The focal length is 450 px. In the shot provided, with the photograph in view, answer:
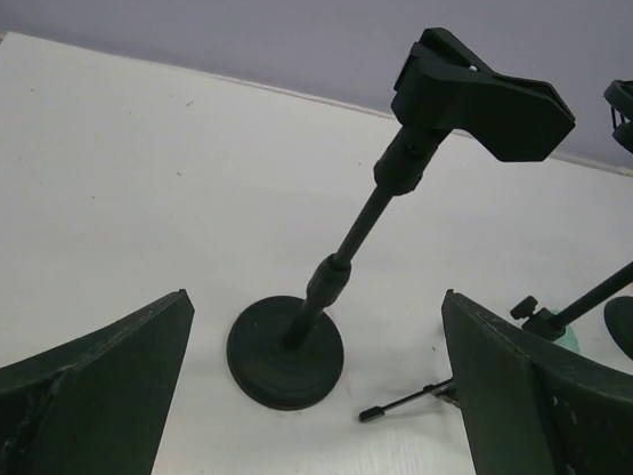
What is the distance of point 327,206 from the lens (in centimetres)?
55.8

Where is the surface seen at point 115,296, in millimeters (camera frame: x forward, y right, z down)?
(405, -180, 53)

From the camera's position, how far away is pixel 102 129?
522 millimetres

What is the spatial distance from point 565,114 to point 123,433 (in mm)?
203

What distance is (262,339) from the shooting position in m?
0.402

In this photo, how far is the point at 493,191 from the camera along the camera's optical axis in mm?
691

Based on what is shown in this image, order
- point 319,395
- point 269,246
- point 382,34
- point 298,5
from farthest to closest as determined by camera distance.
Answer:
point 382,34 → point 298,5 → point 269,246 → point 319,395

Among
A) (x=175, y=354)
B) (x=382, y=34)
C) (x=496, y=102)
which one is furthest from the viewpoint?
(x=382, y=34)

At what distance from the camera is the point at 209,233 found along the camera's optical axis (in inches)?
18.80

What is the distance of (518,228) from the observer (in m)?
0.652

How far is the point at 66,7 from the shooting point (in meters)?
0.572

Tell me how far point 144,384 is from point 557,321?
294mm

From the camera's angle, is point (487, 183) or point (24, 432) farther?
point (487, 183)

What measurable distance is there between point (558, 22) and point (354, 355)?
0.573 metres

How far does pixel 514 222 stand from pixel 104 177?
0.555 m

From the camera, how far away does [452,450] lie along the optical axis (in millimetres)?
408

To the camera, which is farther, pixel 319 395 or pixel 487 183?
pixel 487 183

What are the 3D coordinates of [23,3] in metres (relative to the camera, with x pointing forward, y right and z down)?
(0.565, -0.359, -0.286)

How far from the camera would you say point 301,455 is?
36.8cm

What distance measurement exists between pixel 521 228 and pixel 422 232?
7.24 inches

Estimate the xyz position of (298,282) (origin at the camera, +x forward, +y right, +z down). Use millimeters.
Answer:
(473, -19, 48)

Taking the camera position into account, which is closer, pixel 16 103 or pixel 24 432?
pixel 24 432

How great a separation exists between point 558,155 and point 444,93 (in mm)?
778
